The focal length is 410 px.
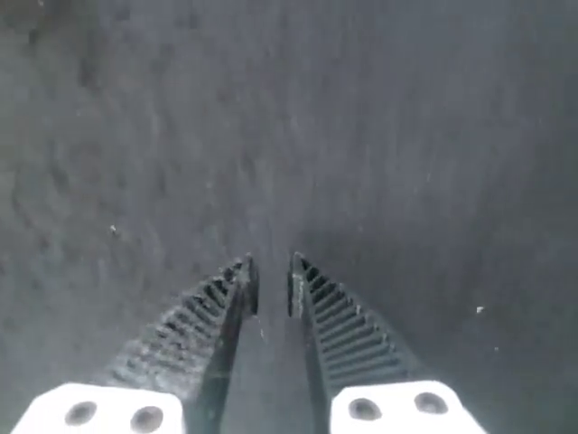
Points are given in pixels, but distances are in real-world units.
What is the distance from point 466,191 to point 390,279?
0.130ft

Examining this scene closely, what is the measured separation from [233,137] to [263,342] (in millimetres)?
73

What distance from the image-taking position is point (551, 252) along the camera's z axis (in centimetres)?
13.7

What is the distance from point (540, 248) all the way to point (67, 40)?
0.605 ft

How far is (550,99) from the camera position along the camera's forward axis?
13.8 cm

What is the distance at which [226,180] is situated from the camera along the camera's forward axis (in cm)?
14.7

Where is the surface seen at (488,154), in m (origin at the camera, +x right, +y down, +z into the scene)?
(0.070, -0.020, 0.139)

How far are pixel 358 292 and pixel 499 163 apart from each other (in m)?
0.065

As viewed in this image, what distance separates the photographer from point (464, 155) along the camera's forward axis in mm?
140

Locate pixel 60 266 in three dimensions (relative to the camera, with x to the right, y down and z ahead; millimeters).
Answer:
(-82, 19, 151)

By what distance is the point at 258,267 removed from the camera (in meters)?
0.145

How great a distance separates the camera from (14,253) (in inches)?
6.02

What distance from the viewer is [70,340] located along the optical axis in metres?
0.150

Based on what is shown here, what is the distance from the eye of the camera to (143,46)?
151 mm

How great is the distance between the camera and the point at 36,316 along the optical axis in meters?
0.152

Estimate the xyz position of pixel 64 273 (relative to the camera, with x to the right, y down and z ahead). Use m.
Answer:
(-0.080, 0.022, 0.151)

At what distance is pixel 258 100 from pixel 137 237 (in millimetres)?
66

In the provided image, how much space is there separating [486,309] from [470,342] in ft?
0.040
